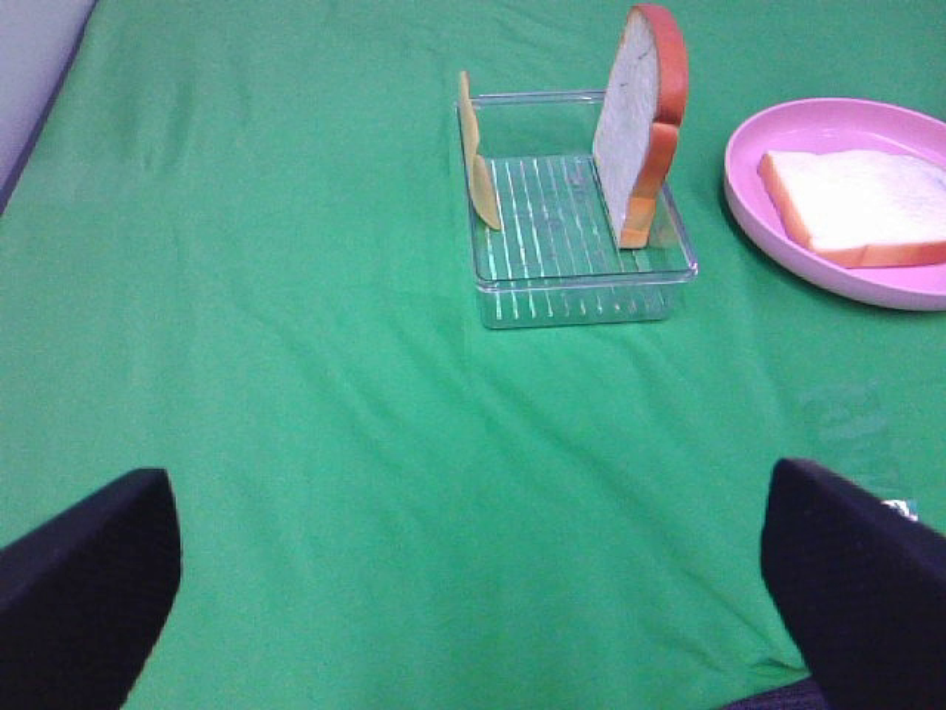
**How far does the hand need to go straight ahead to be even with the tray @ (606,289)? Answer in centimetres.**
33.3 centimetres.

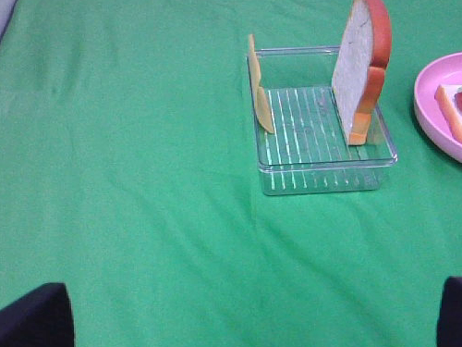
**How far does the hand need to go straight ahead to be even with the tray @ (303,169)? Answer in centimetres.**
31.4 centimetres.

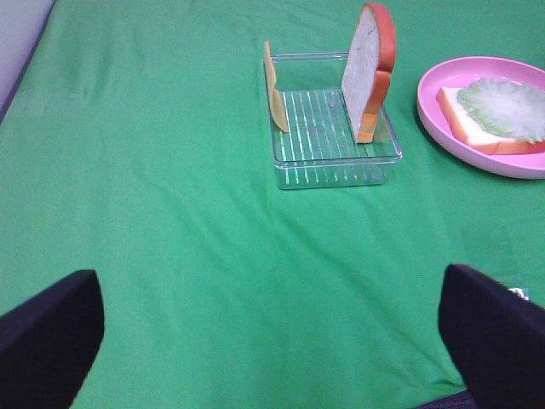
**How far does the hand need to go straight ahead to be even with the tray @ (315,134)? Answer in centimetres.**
40.3 centimetres.

